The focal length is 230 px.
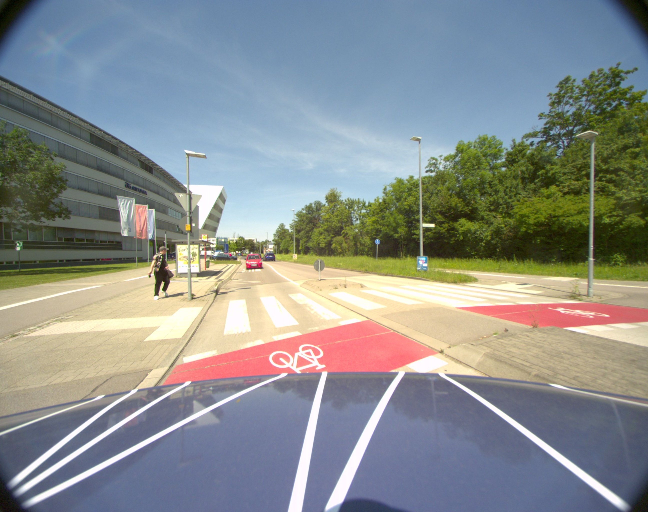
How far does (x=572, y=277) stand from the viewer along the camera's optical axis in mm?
11634

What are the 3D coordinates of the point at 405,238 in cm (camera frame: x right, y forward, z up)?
(1026, 2896, 256)

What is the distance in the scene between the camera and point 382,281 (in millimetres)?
13653

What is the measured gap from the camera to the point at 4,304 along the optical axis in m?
7.25

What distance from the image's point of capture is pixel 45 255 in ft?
83.2

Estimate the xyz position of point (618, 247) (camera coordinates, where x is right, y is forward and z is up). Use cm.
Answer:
(1756, 1364, 63)

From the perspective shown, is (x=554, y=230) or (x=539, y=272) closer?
(x=539, y=272)

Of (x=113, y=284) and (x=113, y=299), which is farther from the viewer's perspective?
(x=113, y=284)

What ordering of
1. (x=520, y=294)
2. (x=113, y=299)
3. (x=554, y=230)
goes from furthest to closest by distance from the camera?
(x=554, y=230) → (x=520, y=294) → (x=113, y=299)

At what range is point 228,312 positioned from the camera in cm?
685

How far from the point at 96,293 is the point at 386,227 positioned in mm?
27643

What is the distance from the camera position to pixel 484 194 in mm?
23451

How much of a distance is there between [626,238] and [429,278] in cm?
1197

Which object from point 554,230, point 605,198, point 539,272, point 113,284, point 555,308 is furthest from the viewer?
point 605,198

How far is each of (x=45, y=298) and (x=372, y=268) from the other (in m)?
17.3

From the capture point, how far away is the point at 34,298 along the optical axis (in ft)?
27.2

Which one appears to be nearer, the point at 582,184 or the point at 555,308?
the point at 555,308

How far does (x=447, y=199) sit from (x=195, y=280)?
880 inches

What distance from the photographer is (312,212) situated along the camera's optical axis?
6889 centimetres

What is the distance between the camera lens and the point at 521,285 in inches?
418

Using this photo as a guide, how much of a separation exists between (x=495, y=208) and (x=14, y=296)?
2996cm

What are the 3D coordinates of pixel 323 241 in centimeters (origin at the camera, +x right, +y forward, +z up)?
(-49, 5498, 409)

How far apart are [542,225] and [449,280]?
10291mm
